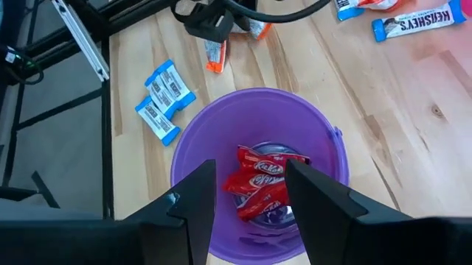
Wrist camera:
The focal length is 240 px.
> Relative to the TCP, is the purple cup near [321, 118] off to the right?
yes
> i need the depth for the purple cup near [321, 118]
189 mm
